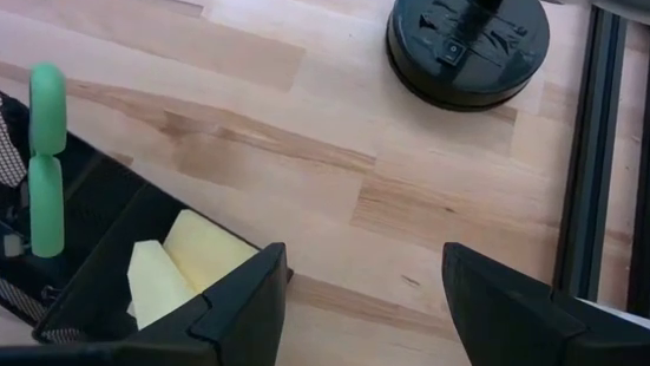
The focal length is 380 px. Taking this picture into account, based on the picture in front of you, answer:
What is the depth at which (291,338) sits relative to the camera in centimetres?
25.9

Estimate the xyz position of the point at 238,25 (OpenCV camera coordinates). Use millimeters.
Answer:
(-73, -134, 332)

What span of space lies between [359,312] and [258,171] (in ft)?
0.414

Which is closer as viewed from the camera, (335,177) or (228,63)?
(335,177)

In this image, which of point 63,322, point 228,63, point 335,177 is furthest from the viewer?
point 228,63

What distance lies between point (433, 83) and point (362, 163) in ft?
0.265

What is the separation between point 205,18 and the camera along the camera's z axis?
0.334 metres

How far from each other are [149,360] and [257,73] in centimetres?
30.3

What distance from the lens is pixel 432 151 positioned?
0.982 feet

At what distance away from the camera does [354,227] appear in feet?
0.925

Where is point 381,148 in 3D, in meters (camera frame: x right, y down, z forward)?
(0.044, -0.027, 0.300)

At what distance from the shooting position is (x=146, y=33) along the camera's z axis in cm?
33.0

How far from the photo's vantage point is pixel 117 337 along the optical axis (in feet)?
0.820

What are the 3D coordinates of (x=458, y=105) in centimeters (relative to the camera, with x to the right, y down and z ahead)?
(10.6, -6.1, 30.4)

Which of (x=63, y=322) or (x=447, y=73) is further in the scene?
(x=447, y=73)

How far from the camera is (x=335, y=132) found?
304mm

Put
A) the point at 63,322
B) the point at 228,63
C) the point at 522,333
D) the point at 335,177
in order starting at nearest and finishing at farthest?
the point at 522,333
the point at 63,322
the point at 335,177
the point at 228,63

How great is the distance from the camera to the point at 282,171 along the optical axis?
0.966ft

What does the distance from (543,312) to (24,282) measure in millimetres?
319

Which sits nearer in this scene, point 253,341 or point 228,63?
point 253,341

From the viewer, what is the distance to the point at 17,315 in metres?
0.261

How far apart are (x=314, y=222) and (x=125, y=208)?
0.123 metres

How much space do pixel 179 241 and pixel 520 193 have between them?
0.248 metres
